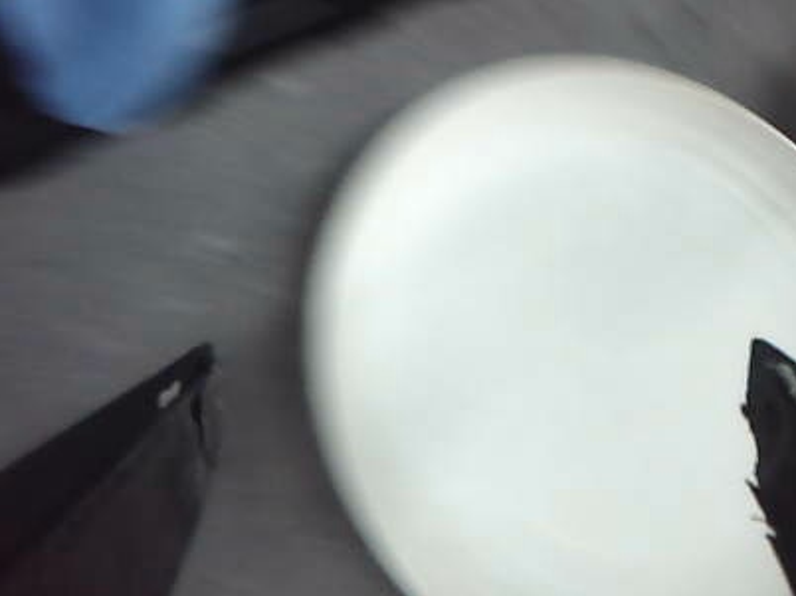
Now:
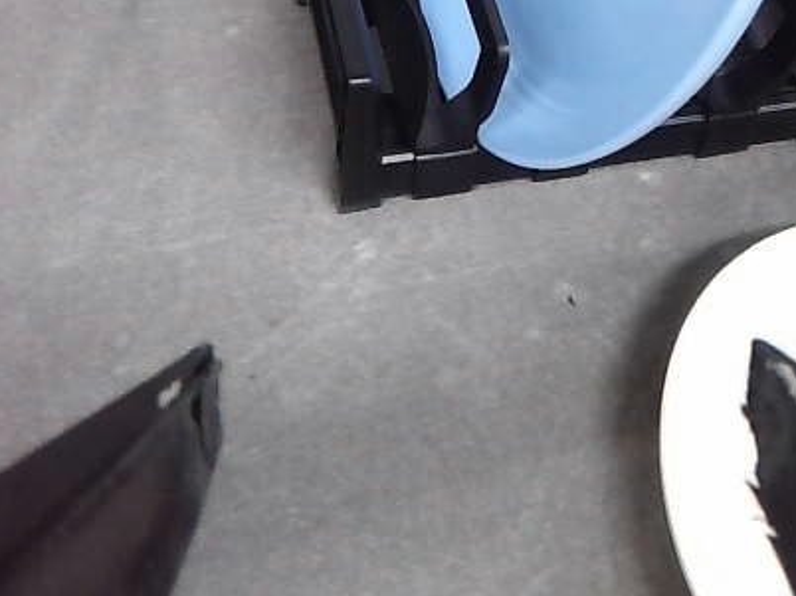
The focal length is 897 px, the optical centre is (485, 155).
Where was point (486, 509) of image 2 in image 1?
hidden
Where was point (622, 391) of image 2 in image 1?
[284, 333]
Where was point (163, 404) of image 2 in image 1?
on the gripper
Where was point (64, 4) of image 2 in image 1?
out of view
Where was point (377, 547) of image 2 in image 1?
out of view
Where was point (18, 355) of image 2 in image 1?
out of view
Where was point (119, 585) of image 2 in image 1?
on the gripper
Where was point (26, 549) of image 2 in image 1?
on the gripper
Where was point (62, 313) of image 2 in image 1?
out of view
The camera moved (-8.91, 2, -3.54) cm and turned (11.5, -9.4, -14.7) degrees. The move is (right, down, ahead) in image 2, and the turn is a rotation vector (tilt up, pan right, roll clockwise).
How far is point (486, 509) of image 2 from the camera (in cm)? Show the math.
In image 1: hidden, so can't triangulate
Depth ≈ 29.6 cm
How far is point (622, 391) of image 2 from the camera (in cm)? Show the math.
In image 1: (284, 333)
Lens distortion: small
Without the rotation = (284, 333) rotated by (-11.5, 9.4, 14.7) degrees = (364, 480)
Disparity in x = 364 - 622 = -258 px
Pixels from centre = 364 - 485 = -121 px
Depth = (focal length · move right - pixels from centre · move ahead) / disparity = (897 · (-8.91) - (-121) · (-3.54)) / (-258) = (-7992.27 - 428.34) / (-258) = -8420.61 / (-258) = 32.6 cm
